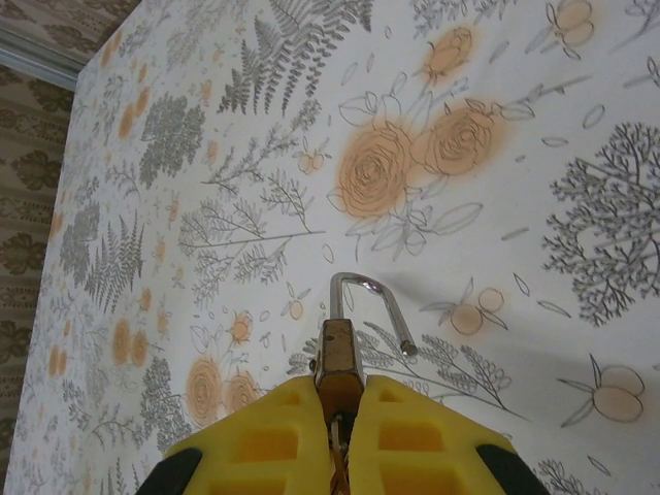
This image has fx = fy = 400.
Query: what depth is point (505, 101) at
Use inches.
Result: 5.6
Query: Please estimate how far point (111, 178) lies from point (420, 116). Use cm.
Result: 39.2
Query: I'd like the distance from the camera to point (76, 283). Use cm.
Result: 47.3
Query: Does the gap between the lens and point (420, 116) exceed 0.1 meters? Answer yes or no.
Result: Yes.
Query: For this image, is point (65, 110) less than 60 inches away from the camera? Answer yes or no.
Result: Yes.
